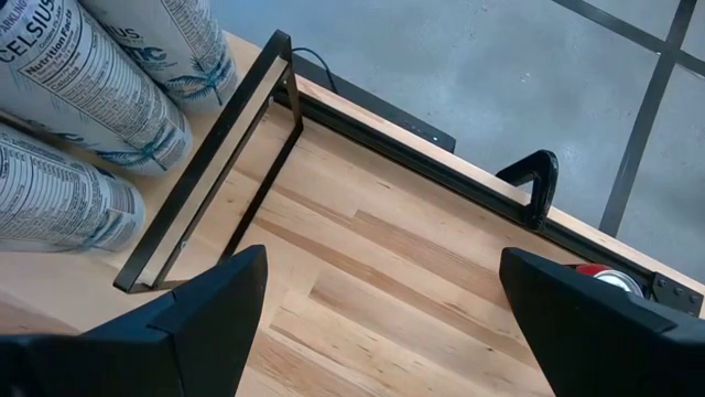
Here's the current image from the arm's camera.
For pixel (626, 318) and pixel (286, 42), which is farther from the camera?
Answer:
pixel (286, 42)
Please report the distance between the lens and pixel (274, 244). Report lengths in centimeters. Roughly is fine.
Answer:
40 centimeters
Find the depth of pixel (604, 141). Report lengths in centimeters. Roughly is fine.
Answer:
144 centimeters
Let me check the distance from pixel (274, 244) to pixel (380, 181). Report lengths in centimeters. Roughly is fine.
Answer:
14 centimeters
